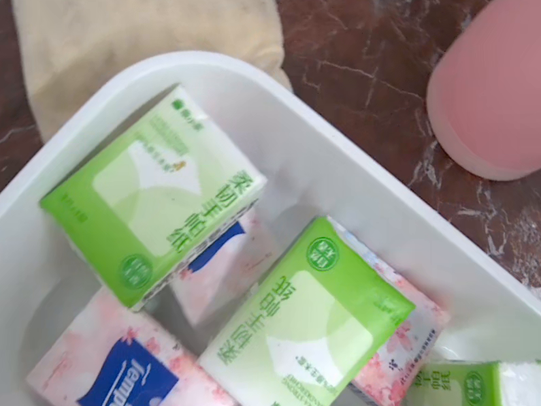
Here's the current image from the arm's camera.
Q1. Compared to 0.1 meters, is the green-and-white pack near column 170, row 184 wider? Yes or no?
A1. No.

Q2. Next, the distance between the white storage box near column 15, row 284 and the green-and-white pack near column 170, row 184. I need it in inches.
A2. roughly 3.2 inches

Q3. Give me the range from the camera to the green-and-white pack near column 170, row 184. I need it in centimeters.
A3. It's roughly 17.9 centimeters from the lens.

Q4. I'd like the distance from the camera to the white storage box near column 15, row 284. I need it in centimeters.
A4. The white storage box near column 15, row 284 sits about 19.6 centimeters away.

